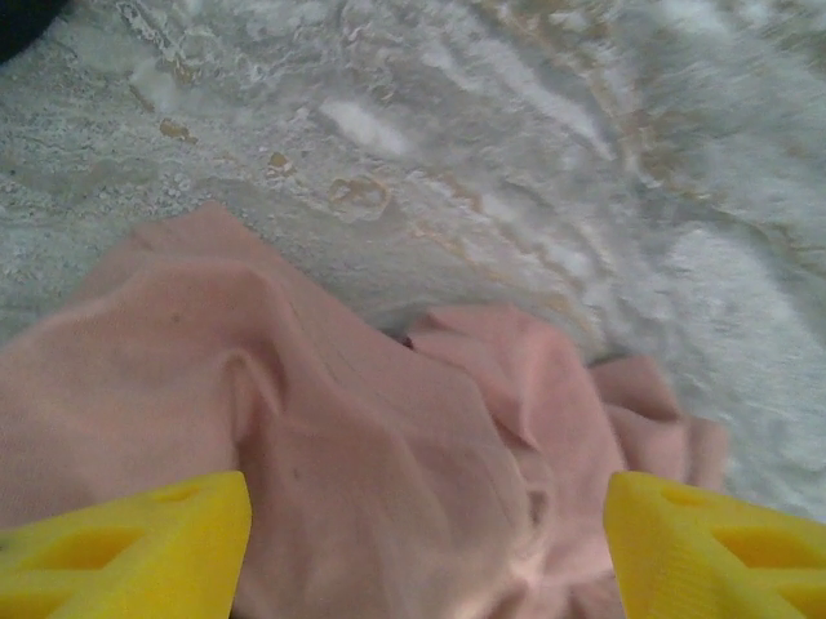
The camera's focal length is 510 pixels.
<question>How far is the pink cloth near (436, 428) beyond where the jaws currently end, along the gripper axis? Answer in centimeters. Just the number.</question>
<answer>3</answer>
